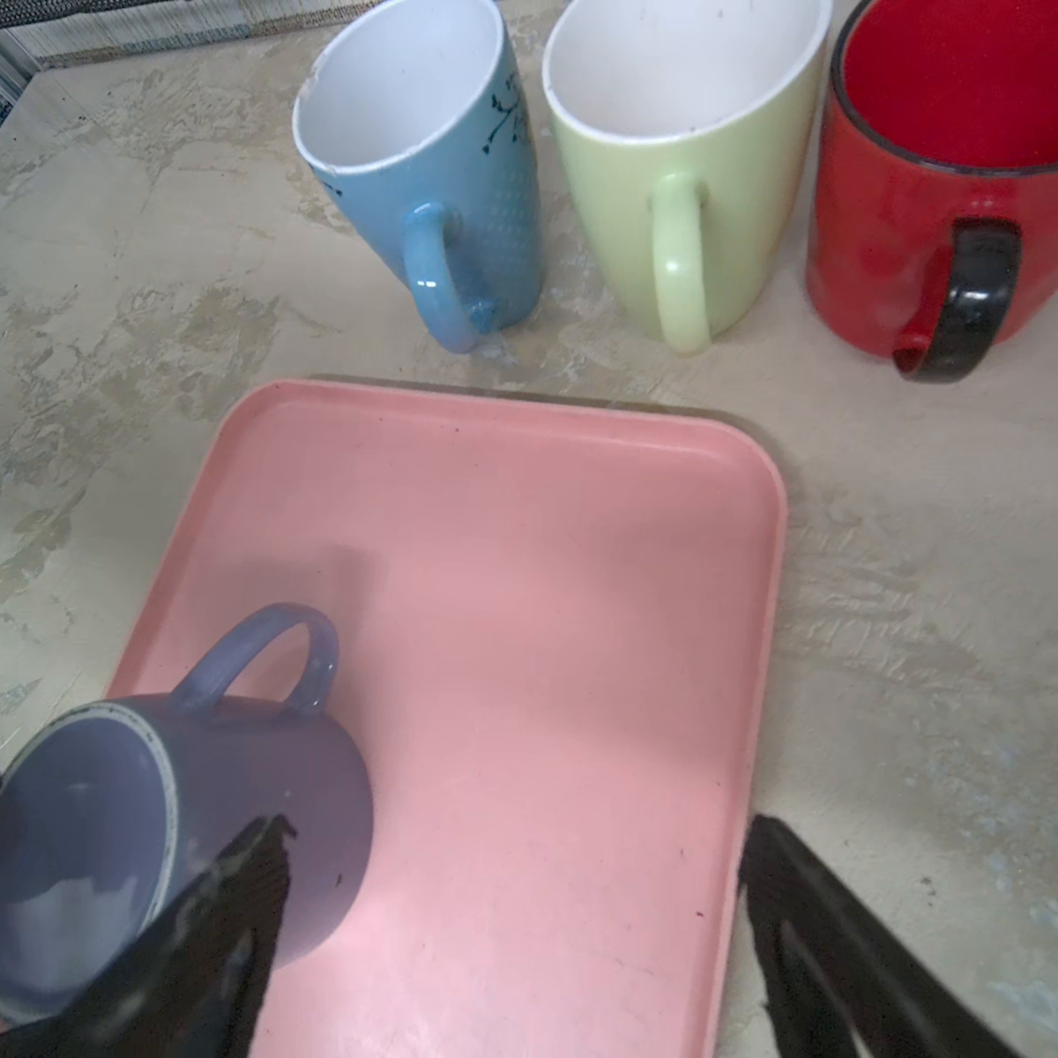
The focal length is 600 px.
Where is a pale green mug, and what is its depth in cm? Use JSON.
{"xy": [681, 85], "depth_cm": 21.3}
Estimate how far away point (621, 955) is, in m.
0.187
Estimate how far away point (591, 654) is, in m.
0.221
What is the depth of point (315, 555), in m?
0.273
